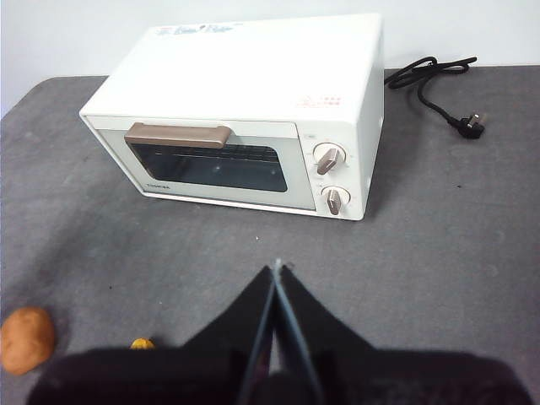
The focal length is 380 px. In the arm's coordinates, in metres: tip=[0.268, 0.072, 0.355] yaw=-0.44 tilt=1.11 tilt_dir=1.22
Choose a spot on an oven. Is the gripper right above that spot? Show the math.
Oven: pixel (245, 110)
Going straight down, the gripper lands: below the image
Gap right in the image ≈ -0.055 m
Gap up in the image ≈ 0.286 m
Image right, in the arm's axes = (cos(yaw), sin(yaw)) = (cos(-0.44), sin(-0.44)) = (0.905, -0.426)
Image up, in the arm's axes = (-sin(yaw), cos(yaw)) = (0.426, 0.905)
Move = gap right × image right + gap up × image up = -0.055 × (0.905, -0.426) + 0.286 × (0.426, 0.905) = (0.072, 0.282) m
Target = tip + move = (0.268, 0.072) + (0.072, 0.282) = (0.340, 0.354) m
Length of the move = √(0.072² + 0.282²) = 0.291 m
Lined up (within 0.02 m)? 0.291 ≥ 0.02, so no
